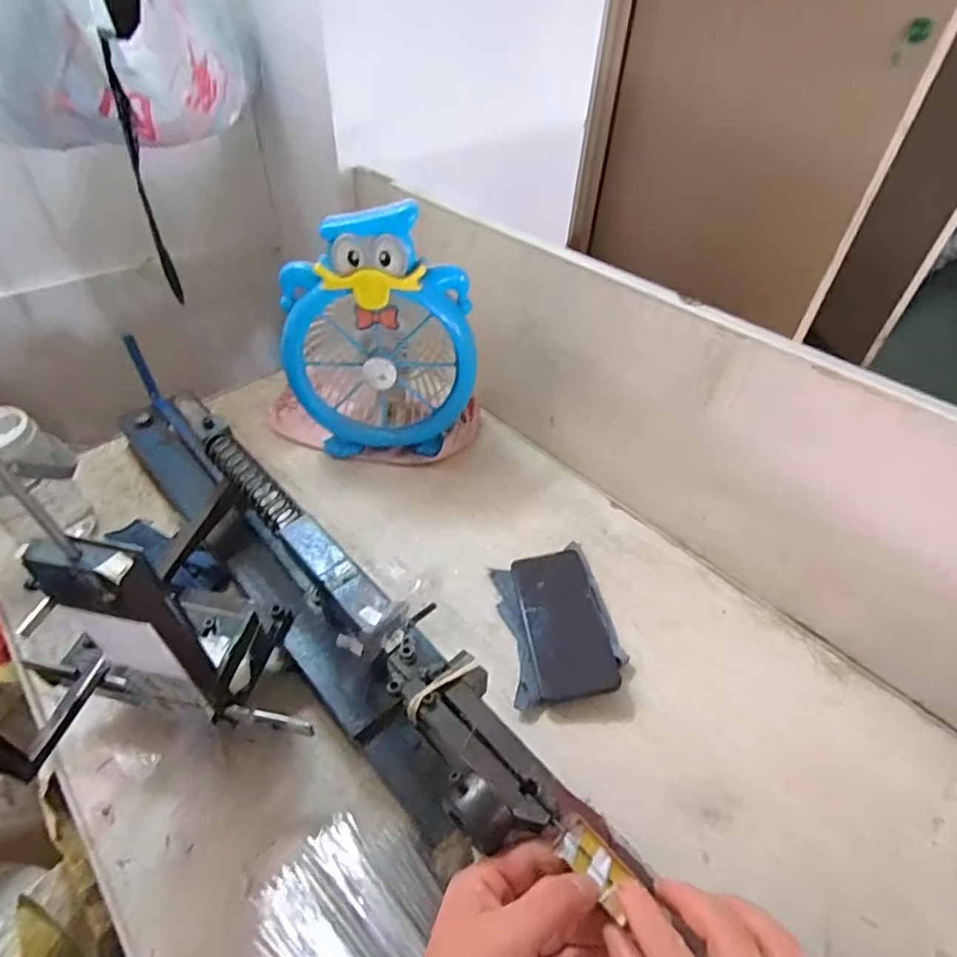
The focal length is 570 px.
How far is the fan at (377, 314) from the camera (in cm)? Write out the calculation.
Edge pixels: (381, 205), (381, 456)
True span ~ 30.7 cm
Apparent span = 456 - 205 = 251 px
Depth = focal length * true span / apparent span = 570 * 30.7 / 251 = 69.7 cm
